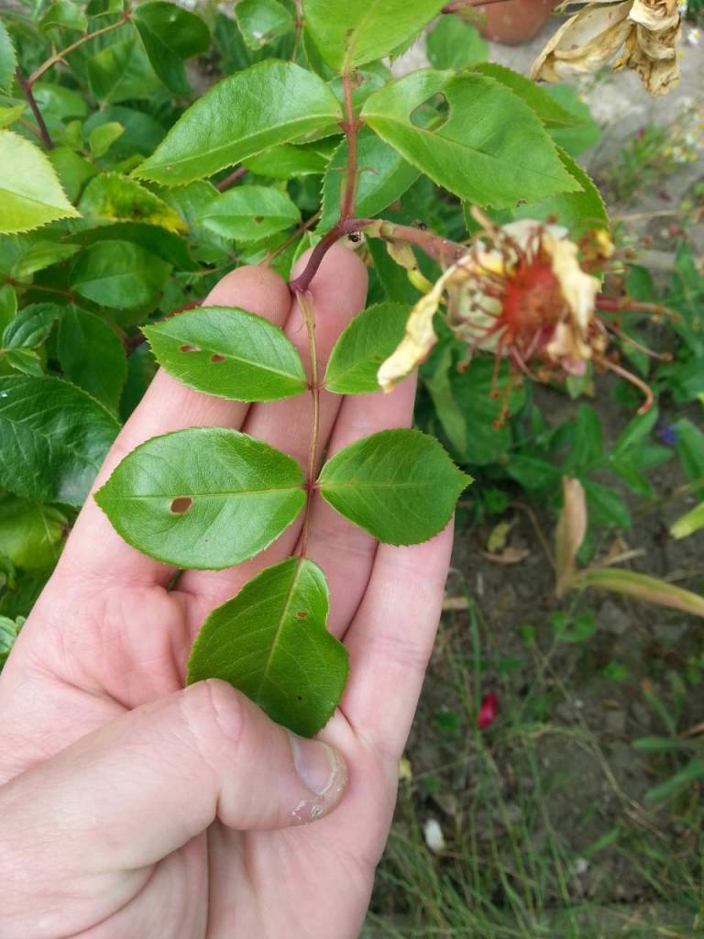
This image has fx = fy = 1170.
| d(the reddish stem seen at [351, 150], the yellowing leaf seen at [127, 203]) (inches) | 3 |
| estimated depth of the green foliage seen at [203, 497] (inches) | 11 |
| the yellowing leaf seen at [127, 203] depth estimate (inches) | 12 |
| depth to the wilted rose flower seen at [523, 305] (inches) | 9 |
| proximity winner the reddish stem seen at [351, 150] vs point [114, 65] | reddish stem seen at [351, 150] |
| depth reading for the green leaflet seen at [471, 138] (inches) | 10 |
